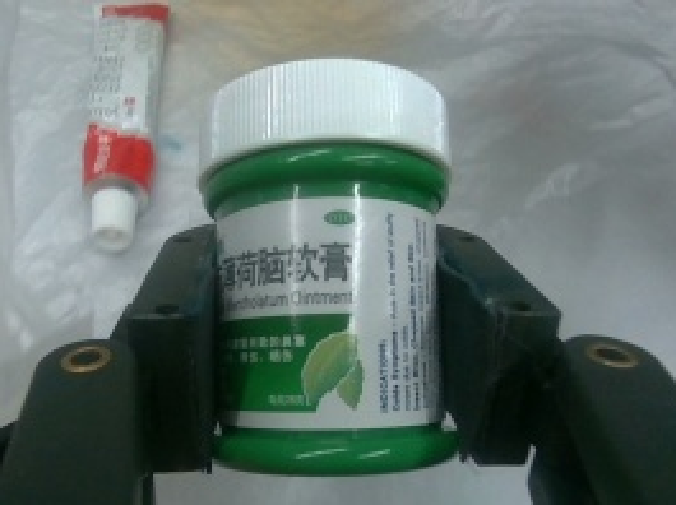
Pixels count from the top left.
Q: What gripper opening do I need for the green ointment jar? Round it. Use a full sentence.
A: The estimated width of the green ointment jar is 0.04 m.
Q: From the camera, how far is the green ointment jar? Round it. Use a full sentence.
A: The depth at the green ointment jar is 0.09 m.
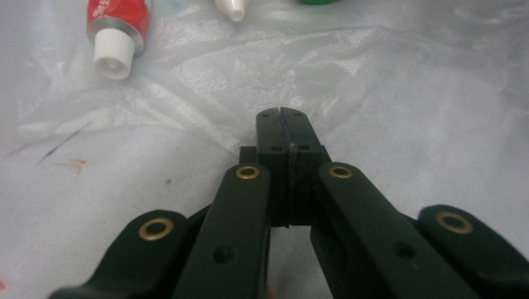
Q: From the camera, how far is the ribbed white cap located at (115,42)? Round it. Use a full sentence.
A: The depth at the ribbed white cap located at (115,42) is 0.11 m.
